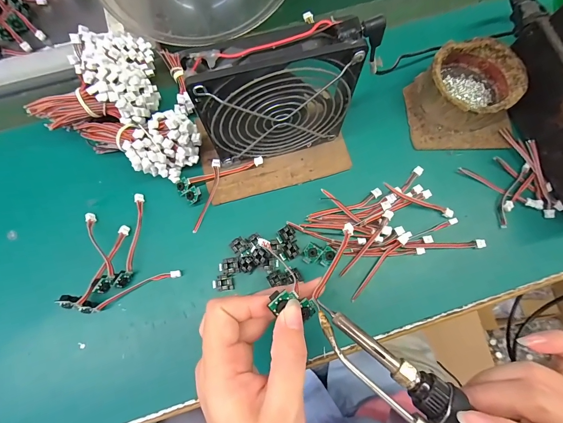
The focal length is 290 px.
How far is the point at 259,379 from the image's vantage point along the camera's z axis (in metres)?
0.161

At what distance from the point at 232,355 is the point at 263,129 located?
170 millimetres

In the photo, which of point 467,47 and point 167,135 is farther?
point 467,47

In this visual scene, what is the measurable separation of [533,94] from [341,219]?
0.215 metres

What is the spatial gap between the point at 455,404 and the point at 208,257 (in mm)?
209

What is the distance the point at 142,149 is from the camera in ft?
0.850

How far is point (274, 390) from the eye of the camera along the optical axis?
0.152 m

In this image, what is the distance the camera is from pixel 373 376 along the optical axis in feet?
1.328

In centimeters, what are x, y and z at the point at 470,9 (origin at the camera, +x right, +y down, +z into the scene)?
(22.6, -24.2, 34.7)

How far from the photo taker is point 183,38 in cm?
31.3

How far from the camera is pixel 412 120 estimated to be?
0.306 meters

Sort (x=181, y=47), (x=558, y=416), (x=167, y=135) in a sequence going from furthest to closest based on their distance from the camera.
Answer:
1. (x=181, y=47)
2. (x=167, y=135)
3. (x=558, y=416)

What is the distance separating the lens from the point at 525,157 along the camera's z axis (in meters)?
0.287

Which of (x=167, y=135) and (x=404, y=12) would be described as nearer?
(x=167, y=135)

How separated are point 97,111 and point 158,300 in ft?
0.607

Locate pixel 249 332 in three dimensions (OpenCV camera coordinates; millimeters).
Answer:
(-19, 73, 175)

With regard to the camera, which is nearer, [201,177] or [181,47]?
[201,177]

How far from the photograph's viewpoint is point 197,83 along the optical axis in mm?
180

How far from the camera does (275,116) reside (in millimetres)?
231

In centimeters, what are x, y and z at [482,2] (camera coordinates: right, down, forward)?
(24.0, -24.9, 34.7)

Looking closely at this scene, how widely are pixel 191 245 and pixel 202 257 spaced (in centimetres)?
1.7

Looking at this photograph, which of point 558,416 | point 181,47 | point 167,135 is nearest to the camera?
point 558,416

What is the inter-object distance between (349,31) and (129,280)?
0.263 metres
